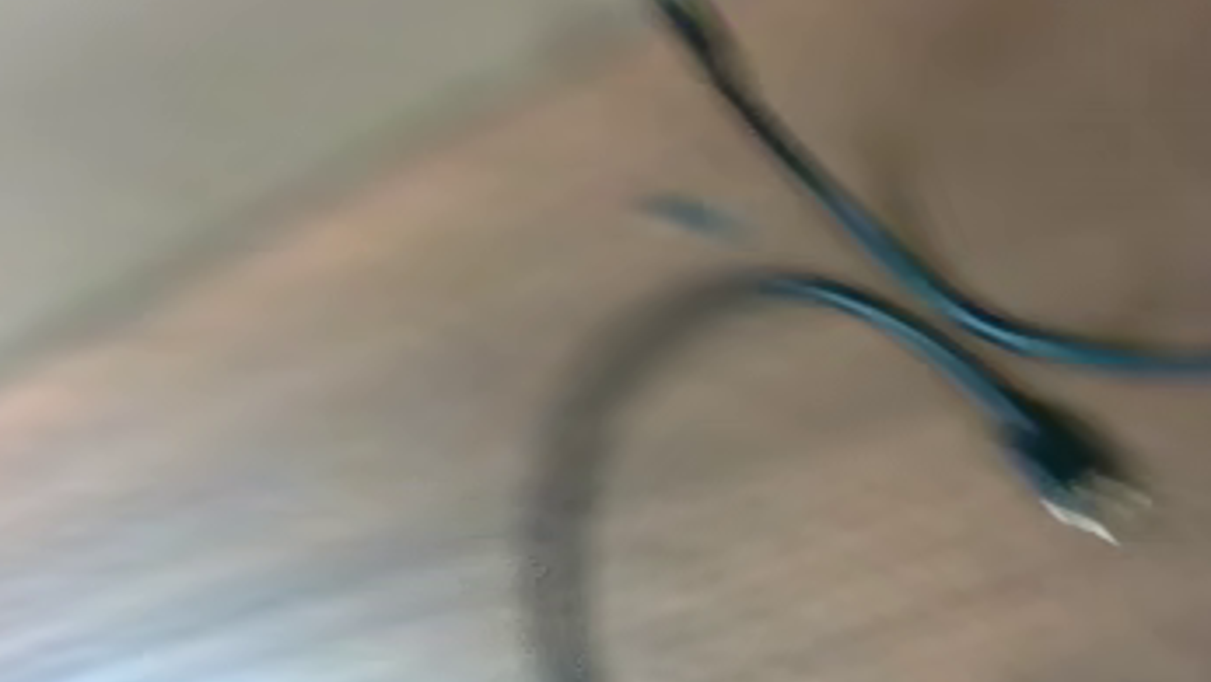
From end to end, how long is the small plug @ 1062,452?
It comes to about 1.1 inches.

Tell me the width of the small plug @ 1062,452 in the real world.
Maybe 0.7 inches.

